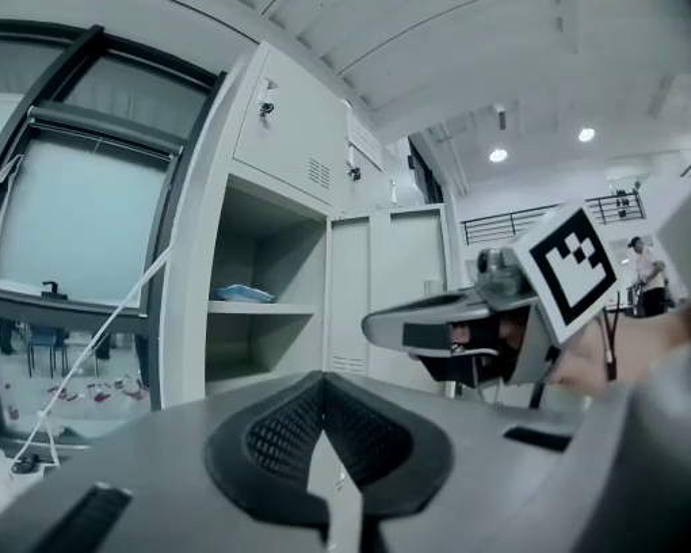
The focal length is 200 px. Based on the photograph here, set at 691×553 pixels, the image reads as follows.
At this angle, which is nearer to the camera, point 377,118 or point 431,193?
point 377,118

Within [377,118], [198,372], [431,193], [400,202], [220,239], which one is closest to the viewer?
[198,372]

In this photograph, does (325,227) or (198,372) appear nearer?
(198,372)

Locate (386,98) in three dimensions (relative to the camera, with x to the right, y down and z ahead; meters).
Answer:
(0.404, -1.575, 1.465)

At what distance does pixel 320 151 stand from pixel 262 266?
1.396ft

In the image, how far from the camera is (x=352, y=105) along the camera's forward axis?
4.513ft

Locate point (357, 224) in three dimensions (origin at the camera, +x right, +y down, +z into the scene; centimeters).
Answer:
(2.7, -11.7, 45.3)

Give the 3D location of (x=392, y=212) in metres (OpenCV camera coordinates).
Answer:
(0.101, -0.137, 0.424)

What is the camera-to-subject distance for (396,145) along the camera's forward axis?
2273 millimetres

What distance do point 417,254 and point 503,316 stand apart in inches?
11.78

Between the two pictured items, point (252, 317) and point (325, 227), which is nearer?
point (325, 227)

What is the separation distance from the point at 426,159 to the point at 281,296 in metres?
5.512

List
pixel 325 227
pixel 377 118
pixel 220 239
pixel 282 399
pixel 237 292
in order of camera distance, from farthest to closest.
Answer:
pixel 377 118 > pixel 220 239 > pixel 325 227 > pixel 237 292 > pixel 282 399

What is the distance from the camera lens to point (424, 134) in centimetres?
389.3

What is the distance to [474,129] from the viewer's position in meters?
3.700

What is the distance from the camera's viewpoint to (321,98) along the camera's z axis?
19.56 inches

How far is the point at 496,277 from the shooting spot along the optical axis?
139mm

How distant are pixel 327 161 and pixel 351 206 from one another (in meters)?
0.137

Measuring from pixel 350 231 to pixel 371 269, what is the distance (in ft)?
0.340

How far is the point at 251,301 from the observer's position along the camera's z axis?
399 millimetres

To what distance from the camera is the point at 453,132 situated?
391.2 centimetres

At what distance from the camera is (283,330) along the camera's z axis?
556 mm

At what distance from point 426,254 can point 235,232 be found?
598 mm
